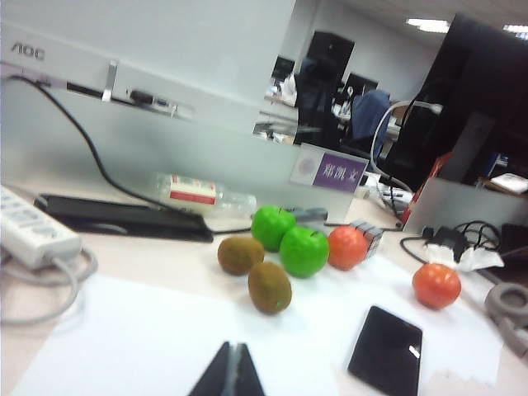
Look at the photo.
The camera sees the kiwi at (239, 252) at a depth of 21.1 in.
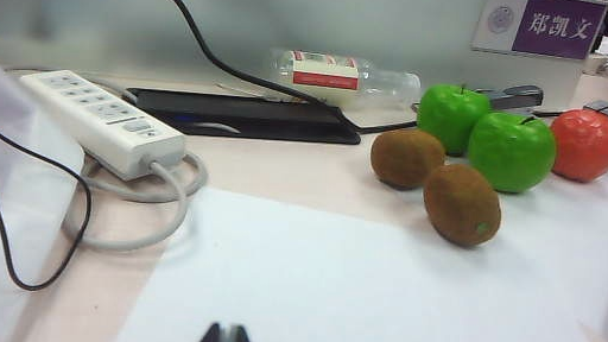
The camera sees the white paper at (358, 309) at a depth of 14.3 in.
